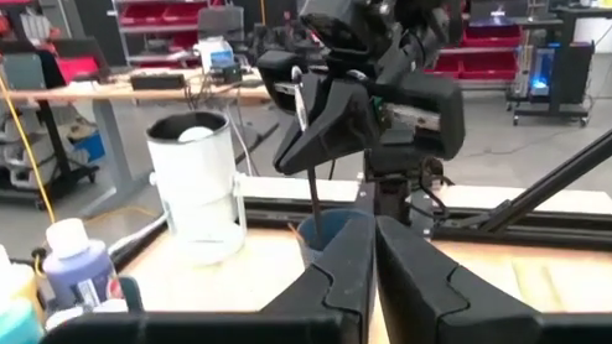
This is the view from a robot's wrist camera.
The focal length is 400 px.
**what is distance of the spot at (524, 26) to the camera
Reply in plain English.**
Looks like 3.28 m.

**How far from the camera would you say the spot at (110, 78) is? Reply in plain English.**
About 2.36 m.

**Estimate the camera's range to the spot at (419, 334). Reply in plain English.**
About 0.07 m.

**What is the true 3D distance from the spot at (245, 272) to the spot at (419, 334)? Reply in plain English.**
About 0.51 m apart.

**In this picture, how far from the camera is the spot at (245, 272)? Reply in plain English.**
The depth is 0.55 m.

**Estimate how far from the lens the spot at (51, 191) is. Reply in plain English.**
Roughly 2.75 m from the viewpoint.

